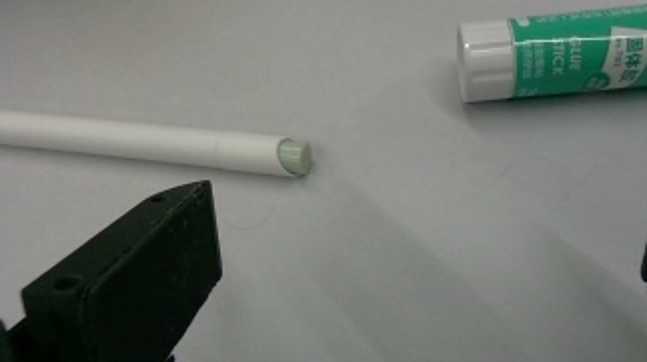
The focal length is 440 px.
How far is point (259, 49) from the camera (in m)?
0.172
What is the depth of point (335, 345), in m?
0.114
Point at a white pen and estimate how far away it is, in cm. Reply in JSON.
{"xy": [137, 143], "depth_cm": 14.3}
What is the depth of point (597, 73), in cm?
12.9
